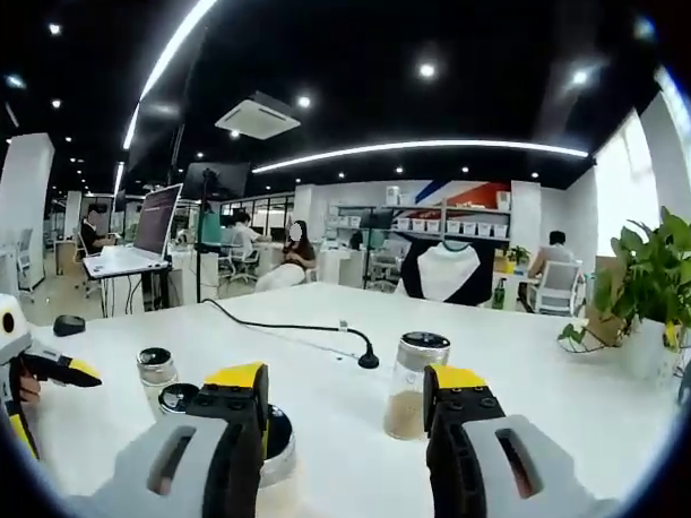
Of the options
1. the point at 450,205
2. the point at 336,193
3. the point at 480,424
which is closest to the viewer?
the point at 480,424

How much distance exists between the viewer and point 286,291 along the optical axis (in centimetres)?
90.9

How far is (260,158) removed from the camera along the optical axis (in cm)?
473.2

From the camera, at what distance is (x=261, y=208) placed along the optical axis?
5.636m

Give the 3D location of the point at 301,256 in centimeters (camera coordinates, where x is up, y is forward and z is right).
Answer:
(3.4, 278.4, -51.9)

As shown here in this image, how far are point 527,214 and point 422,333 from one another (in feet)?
16.224

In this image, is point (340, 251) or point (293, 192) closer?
point (340, 251)

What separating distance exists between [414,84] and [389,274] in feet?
10.556

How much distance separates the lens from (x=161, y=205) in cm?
59.6

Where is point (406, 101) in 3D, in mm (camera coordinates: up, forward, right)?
(2110, 2613, 813)

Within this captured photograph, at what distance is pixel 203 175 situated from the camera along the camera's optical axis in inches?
65.52

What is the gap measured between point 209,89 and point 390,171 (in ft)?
13.632

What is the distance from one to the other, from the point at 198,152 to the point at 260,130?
6.767 feet

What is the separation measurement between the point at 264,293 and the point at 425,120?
3456 mm

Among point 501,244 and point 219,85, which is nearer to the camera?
point 219,85

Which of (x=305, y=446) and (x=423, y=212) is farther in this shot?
(x=423, y=212)

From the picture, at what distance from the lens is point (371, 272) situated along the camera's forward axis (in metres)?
4.449

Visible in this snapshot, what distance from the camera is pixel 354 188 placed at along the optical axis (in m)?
5.404

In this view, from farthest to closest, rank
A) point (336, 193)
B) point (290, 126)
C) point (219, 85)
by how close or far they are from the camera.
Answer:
point (336, 193), point (290, 126), point (219, 85)

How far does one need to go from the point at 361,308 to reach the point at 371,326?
0.174 metres

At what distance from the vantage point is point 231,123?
265.4cm

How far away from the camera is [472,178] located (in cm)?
439.6

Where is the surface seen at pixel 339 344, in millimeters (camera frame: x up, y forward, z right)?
(-178, 476, -12)
